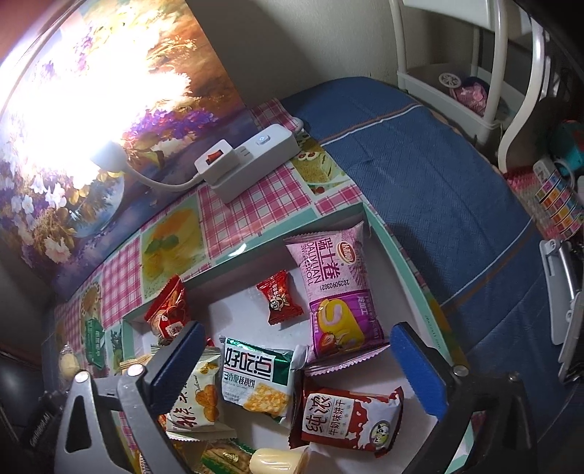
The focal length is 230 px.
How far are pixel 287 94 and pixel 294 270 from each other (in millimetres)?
334

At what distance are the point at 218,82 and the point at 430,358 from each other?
0.320 m

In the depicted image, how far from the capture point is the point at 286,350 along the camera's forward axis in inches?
6.24

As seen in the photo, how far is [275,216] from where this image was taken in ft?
0.743

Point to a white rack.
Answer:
[474, 73]

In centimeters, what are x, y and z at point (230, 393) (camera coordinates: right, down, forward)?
(-5.0, 10.4, 14.3)

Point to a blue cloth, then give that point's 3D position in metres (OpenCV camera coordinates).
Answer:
(438,190), at (0.145, -0.068, 0.188)

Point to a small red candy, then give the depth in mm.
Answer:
[279,297], 175 mm

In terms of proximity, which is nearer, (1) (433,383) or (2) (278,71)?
(1) (433,383)

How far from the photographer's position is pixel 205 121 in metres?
0.232

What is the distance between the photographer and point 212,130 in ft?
0.799

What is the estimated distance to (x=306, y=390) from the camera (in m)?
0.136

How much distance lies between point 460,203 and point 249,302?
229 mm

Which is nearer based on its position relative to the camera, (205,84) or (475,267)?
(475,267)

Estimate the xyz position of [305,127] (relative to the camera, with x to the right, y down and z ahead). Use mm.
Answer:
(14, -183, 278)

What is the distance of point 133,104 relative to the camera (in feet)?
0.575

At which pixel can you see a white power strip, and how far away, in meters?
[244, 164], 0.233 meters

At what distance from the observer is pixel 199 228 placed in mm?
255

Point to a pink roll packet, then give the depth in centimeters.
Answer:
(337,287), 14.3 centimeters

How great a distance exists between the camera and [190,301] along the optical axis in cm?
20.7

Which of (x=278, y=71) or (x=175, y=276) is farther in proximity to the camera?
(x=278, y=71)

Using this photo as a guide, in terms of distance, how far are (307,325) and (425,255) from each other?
0.384 ft

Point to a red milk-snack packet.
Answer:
(347, 419)
